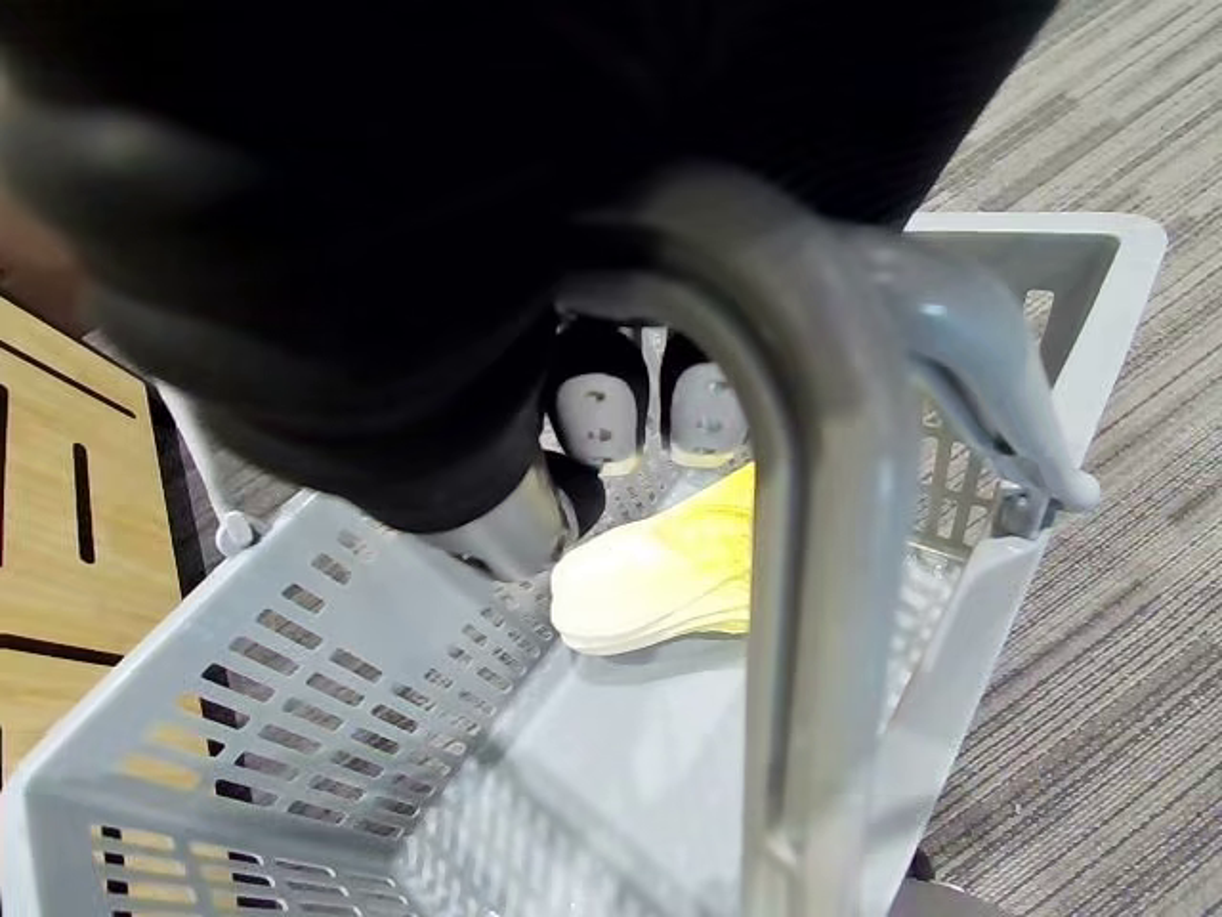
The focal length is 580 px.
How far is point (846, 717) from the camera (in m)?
0.064
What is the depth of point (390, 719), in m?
0.311
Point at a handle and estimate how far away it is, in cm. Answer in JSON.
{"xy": [749, 276], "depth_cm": 5.5}
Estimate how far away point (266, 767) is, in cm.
27.3
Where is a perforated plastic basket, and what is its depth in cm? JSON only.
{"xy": [358, 730], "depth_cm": 29.8}
